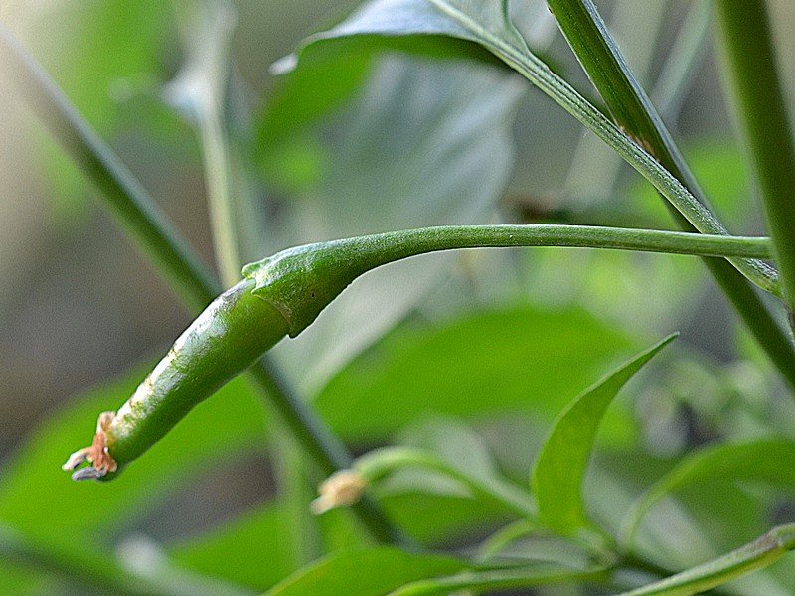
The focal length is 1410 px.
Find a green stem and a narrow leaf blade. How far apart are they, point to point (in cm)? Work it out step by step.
Green stem: at (359, 256), depth ≈ 7.8 cm
Narrow leaf blade: at (577, 449), depth ≈ 10.2 cm
Difference across the image ≈ 2.0 cm
Depth difference = 10.2 − 7.8 = 2.4 cm
Straight-line distance = √(difference across the image² + depth difference²) = √(2.0² + 2.4²) = 3.1 cm
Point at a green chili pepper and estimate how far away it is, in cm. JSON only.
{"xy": [307, 295], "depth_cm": 7.9}
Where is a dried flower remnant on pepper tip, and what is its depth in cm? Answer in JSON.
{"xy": [93, 454], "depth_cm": 8.4}
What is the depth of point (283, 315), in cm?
7.9
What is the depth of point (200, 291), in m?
0.115
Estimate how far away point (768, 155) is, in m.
0.078
